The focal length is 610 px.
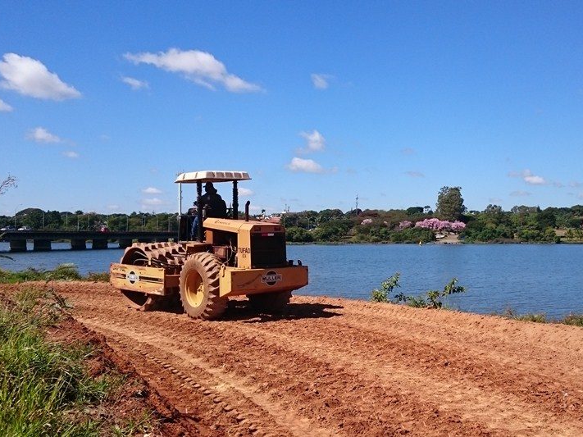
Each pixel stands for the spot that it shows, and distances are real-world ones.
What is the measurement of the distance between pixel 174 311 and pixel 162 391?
6.46 metres

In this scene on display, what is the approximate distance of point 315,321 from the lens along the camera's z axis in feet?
36.4

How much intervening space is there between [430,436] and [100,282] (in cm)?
1764

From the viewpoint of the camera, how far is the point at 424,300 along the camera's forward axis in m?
16.6

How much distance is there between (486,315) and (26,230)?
60832 millimetres

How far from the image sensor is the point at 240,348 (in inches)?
350

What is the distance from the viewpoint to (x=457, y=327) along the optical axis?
431 inches

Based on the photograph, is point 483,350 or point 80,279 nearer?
point 483,350

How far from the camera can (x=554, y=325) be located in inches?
432

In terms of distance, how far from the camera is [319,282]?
2837 cm

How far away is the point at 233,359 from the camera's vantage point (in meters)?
8.27

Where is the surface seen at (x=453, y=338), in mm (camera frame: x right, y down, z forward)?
(2548, 1891, 9683)

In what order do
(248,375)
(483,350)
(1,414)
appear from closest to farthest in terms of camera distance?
(1,414) < (248,375) < (483,350)

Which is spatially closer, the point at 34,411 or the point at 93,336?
the point at 34,411

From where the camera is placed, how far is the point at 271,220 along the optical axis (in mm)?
12532

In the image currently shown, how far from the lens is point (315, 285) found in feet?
88.2

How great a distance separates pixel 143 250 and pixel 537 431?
9957 mm

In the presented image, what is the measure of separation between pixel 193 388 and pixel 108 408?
2066 millimetres

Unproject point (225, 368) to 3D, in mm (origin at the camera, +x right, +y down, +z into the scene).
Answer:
(-849, 1941, 7831)

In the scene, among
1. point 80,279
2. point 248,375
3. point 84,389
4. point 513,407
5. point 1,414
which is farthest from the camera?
point 80,279

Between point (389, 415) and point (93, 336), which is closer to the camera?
point (389, 415)

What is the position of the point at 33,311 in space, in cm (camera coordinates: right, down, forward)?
(-328, 119, 761)

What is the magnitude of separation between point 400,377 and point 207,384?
2.29m
